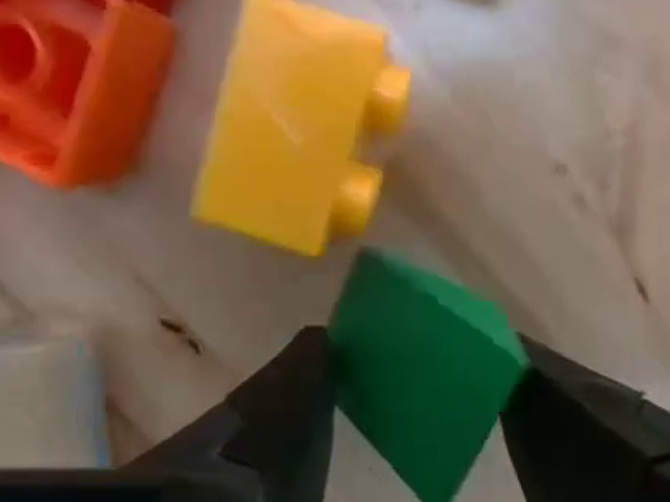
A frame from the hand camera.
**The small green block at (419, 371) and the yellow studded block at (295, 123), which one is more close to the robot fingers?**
the small green block

